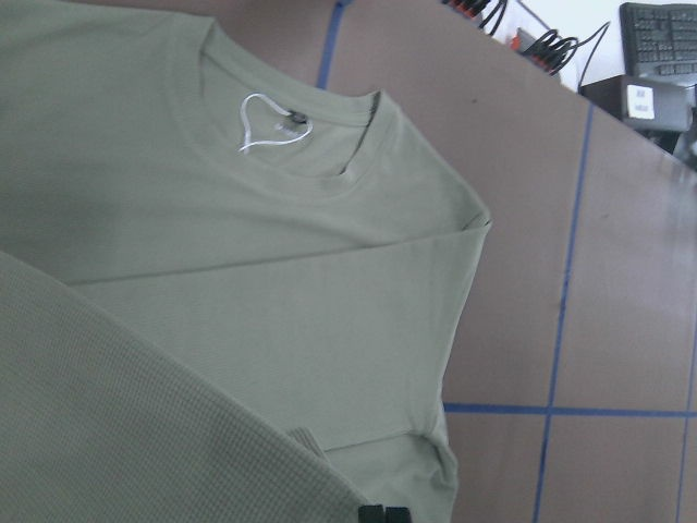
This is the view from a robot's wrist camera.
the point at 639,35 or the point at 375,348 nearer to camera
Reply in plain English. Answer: Out of the point at 639,35 and the point at 375,348, closest to the camera is the point at 375,348.
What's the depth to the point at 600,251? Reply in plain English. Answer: Measured from the camera, the point at 600,251 is 69.5 cm away.
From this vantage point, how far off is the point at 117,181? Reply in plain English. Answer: The point at 117,181 has a depth from the camera of 34.5 cm.
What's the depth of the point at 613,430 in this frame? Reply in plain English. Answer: The z-distance from the camera to the point at 613,430 is 72.2 cm.
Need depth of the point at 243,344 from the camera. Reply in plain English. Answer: The range from the camera to the point at 243,344 is 39.6 cm.
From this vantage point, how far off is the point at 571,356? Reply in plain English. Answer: The photo places the point at 571,356 at a depth of 65.6 cm.
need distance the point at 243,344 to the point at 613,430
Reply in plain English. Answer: A string stretched from the point at 243,344 to the point at 613,430 would measure 59.0 cm.
